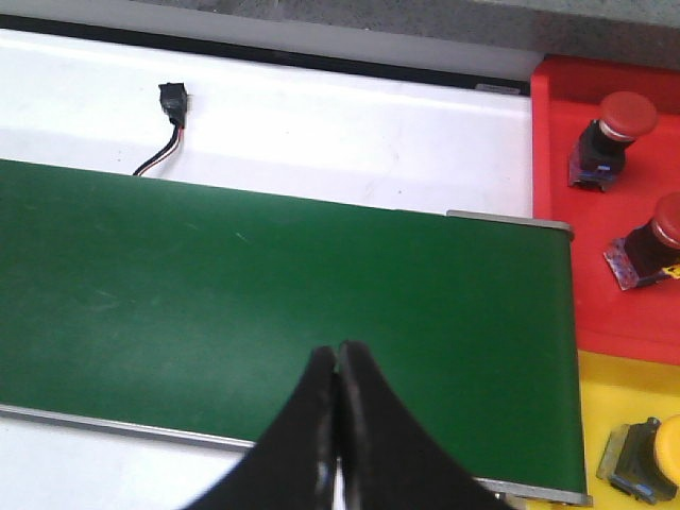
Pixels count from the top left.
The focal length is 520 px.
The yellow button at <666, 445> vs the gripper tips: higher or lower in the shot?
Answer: In the shot, the yellow button at <666, 445> appears lower than the gripper tips.
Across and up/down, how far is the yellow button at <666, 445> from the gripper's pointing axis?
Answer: The alignment correction needed for the yellow button at <666, 445> in gripper coordinates is 0.161 m right and 0.116 m down.
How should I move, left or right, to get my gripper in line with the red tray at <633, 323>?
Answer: To center on the red tray at <633, 323>, the arm must translate right.
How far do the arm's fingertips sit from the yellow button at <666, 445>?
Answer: Straight-line range from the fingertips to the yellow button at <666, 445>: 0.228 m.
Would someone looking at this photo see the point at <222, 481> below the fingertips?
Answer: Yes.
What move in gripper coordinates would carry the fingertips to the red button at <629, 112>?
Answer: In the gripper's frame, the offset from the fingertips to the red button at <629, 112> is 0.194 m right, 0.028 m up and 0.270 m forward.
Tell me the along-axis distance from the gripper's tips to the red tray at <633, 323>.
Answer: Looking down the gripper's axis, the fingertips are behind the red tray at <633, 323> by 0.226 m.
